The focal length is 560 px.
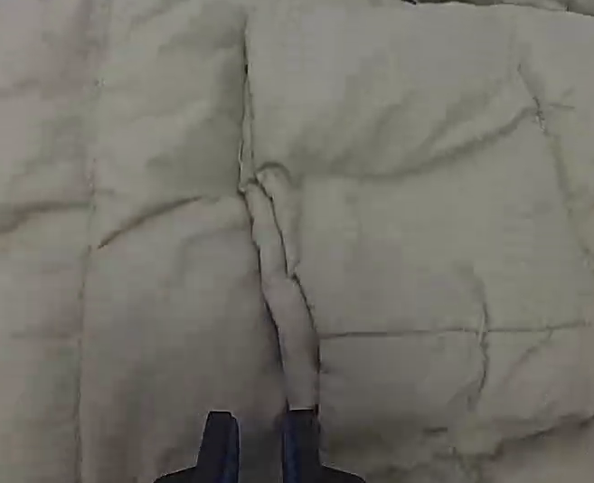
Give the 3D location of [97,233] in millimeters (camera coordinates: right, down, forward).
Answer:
(-54, -3, 144)

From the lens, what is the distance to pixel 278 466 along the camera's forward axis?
13.5 cm

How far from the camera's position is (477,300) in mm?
146

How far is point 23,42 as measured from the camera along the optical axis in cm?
15.2

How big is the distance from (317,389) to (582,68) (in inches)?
5.85

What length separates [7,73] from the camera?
14.9cm

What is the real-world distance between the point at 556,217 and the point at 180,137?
115mm

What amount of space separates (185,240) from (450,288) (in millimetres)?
73

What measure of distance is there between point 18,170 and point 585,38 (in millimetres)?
204

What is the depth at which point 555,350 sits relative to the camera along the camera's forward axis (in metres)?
0.14

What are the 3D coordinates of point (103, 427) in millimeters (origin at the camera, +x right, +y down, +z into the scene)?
(-47, 45, 124)

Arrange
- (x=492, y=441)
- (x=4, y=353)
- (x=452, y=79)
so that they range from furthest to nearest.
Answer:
1. (x=452, y=79)
2. (x=492, y=441)
3. (x=4, y=353)

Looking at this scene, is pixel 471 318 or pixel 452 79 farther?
pixel 452 79

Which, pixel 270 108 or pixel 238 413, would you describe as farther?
pixel 270 108

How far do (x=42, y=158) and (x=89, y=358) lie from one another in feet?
0.20

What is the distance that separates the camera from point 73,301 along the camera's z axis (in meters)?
0.14

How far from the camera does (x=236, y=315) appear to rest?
0.14 meters

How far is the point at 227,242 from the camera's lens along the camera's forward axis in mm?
149

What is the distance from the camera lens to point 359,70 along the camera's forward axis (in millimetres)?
174

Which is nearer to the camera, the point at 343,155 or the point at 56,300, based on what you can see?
the point at 56,300

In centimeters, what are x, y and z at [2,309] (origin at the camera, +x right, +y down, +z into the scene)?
(-7.7, 1.7, 13.1)

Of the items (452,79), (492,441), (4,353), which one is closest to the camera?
(4,353)

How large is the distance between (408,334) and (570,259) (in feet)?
0.19
